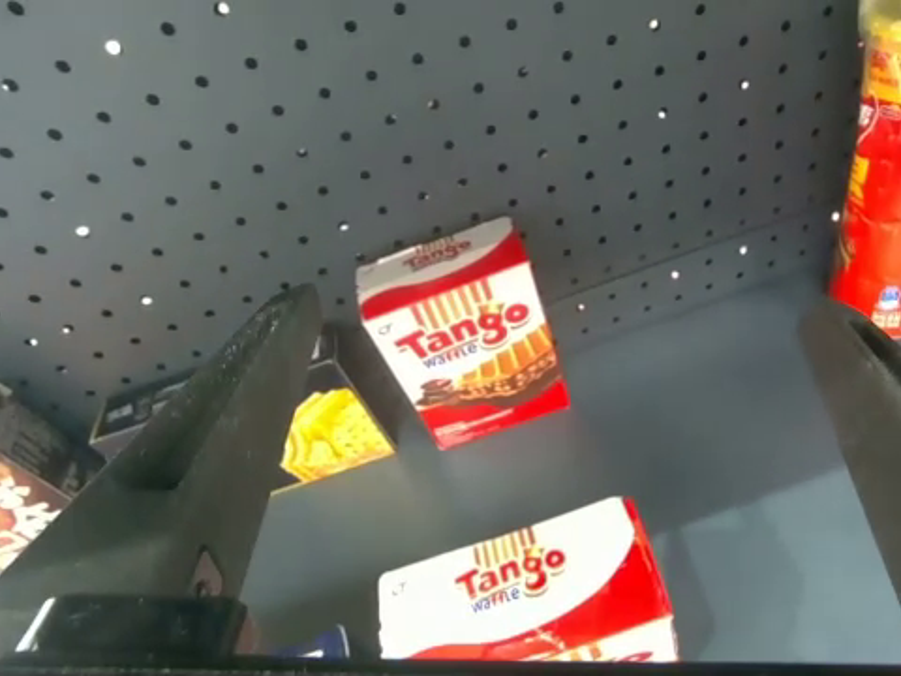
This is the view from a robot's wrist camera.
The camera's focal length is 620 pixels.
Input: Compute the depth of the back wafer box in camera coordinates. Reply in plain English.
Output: Maybe 36.7 cm.
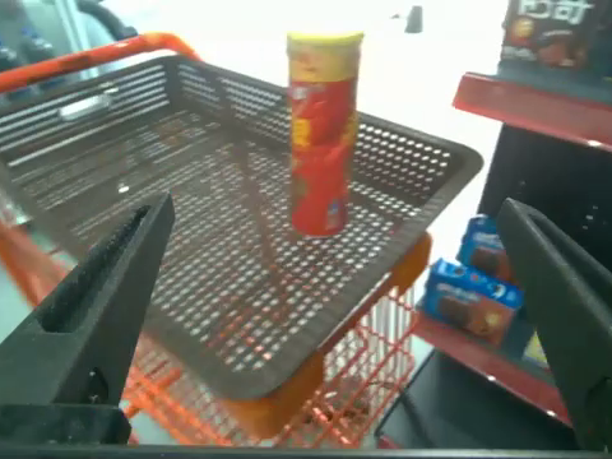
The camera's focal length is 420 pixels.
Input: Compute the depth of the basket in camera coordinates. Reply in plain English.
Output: Maybe 58.8 cm.
